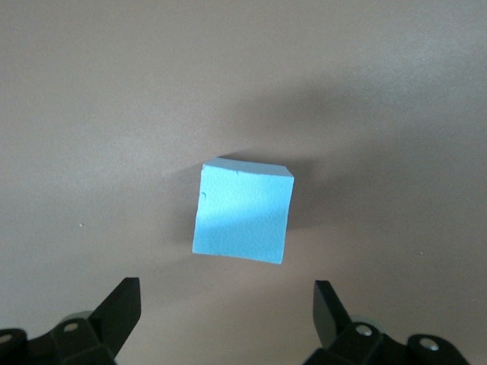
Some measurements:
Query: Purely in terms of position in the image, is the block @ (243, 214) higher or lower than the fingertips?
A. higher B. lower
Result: A.
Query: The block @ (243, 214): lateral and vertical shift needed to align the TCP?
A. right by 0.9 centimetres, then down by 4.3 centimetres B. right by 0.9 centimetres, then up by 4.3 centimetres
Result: B.
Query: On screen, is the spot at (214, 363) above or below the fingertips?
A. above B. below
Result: B.
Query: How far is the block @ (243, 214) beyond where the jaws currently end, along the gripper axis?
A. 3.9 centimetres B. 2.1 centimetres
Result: B.
